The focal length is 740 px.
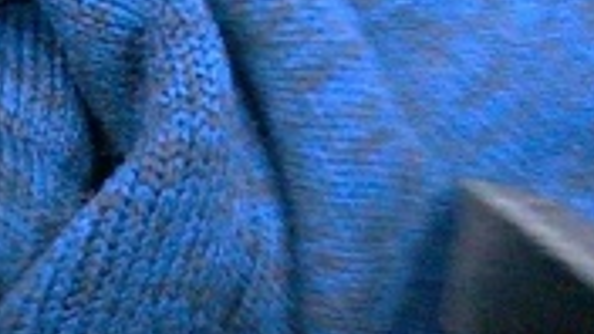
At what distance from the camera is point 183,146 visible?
0.237 feet

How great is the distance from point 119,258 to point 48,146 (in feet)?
0.051

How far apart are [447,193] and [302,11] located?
2.8 cm

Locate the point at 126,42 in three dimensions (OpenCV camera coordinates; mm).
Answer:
(-18, -13, 76)

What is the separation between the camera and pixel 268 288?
0.080 m

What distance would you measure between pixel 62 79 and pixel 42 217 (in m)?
0.016

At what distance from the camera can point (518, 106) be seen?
0.092 metres

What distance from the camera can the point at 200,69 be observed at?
0.075 meters

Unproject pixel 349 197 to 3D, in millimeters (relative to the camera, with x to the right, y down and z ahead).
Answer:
(5, 3, 82)

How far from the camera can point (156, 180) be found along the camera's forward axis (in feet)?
0.234

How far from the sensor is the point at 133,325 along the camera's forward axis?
0.073 m

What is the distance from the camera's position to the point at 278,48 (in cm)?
8.0

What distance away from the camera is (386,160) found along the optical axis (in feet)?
0.272

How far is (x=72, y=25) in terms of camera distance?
2.99 inches

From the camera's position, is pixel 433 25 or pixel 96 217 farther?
pixel 433 25

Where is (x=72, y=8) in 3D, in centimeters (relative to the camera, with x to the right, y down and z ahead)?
(-2.4, -1.7, 7.6)

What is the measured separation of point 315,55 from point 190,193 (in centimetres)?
2.1

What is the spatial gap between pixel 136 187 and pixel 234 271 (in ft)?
0.047
